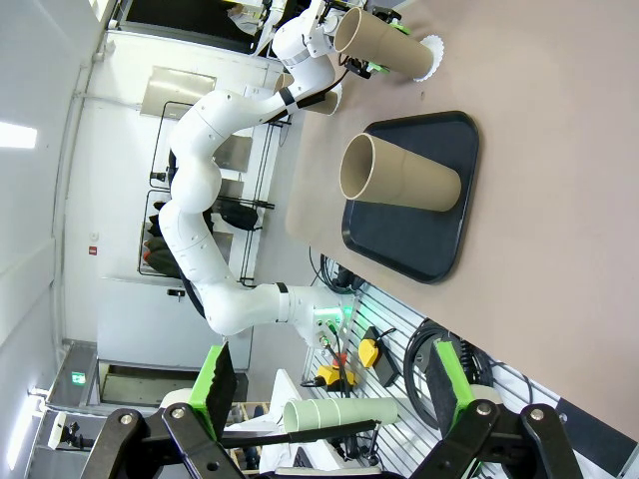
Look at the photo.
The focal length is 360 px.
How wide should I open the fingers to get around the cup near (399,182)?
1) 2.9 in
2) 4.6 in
1
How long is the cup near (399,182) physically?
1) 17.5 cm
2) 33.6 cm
1
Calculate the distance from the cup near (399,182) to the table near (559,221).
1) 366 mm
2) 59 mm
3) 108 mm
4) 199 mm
4
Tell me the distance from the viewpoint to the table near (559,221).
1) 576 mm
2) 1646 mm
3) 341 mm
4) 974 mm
3
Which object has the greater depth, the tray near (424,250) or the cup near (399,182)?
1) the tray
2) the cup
1
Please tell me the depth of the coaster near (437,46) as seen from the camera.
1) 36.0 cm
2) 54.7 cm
2
